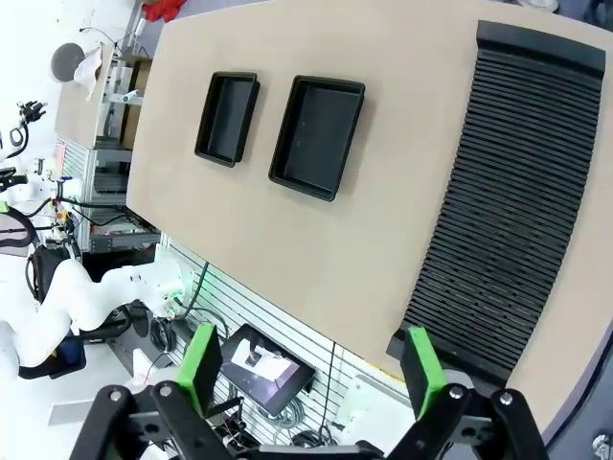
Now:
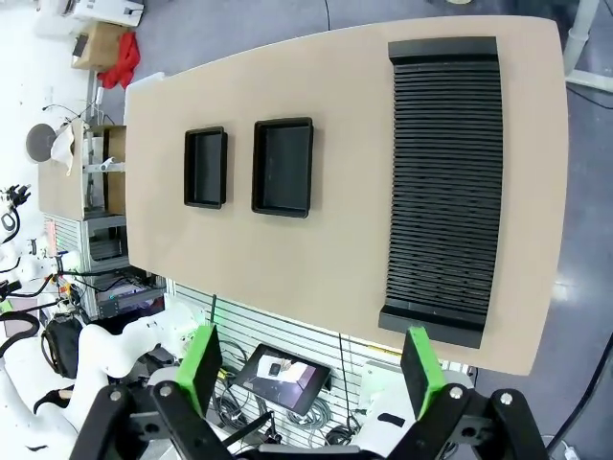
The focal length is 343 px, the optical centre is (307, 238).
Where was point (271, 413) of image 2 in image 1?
[241, 399]
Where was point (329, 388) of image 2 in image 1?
[308, 390]
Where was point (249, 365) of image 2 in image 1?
[227, 345]
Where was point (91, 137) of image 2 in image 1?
[121, 66]
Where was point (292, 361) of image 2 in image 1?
[276, 355]
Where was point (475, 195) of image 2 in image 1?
[541, 229]
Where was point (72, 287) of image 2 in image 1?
[68, 215]
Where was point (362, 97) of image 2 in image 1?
[431, 76]
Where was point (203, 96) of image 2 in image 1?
[242, 37]
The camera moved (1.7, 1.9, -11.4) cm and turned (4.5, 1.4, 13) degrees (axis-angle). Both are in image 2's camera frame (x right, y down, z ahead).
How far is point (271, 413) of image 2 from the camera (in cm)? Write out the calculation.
Same point in image 1: (241, 399)
Lens distortion: too large to triangulate
Depth ≈ 94.7 cm
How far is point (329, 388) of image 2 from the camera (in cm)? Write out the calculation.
Same point in image 1: (308, 390)
Lens distortion: too large to triangulate
Depth ≈ 87.3 cm
